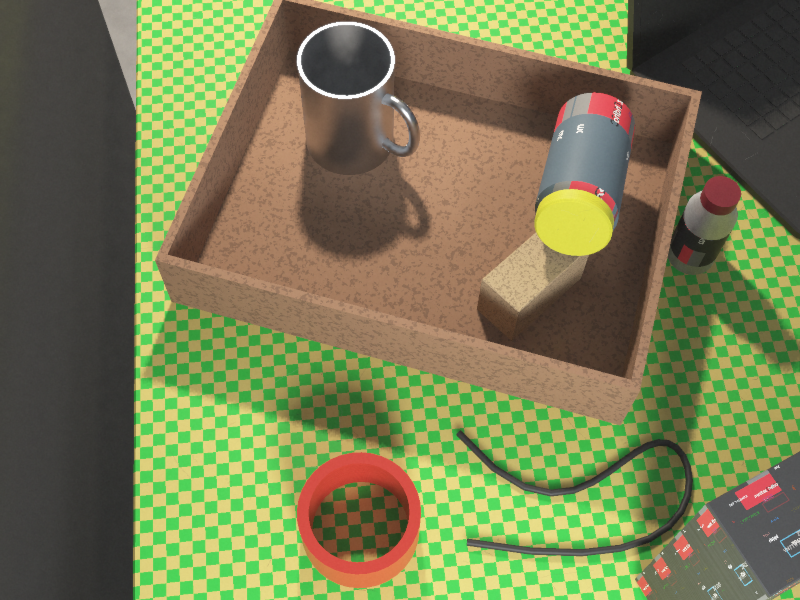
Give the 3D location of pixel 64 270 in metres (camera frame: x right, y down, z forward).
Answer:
(-0.331, -0.029, 1.054)

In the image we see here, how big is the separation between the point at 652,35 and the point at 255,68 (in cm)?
38.1

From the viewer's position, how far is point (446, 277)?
0.947 m

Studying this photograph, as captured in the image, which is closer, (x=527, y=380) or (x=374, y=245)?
(x=527, y=380)

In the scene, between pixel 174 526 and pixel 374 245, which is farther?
pixel 374 245

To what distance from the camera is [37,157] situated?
993mm

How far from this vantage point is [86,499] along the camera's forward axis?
3.478 feet

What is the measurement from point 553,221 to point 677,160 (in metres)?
0.147

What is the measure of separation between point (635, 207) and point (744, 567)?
0.425 meters

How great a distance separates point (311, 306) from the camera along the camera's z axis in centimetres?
86.0

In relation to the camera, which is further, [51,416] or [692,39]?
[692,39]

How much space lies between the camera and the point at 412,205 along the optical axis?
38.59 inches

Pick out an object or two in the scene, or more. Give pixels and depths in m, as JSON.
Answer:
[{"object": "jar", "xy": [584, 174], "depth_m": 0.851}]

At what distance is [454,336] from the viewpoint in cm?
84.1

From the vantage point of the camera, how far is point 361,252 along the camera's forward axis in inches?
37.69

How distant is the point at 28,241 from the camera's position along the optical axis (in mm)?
939

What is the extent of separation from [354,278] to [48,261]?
293 mm

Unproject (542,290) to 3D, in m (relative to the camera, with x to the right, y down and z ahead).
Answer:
(0.117, -0.008, 0.878)
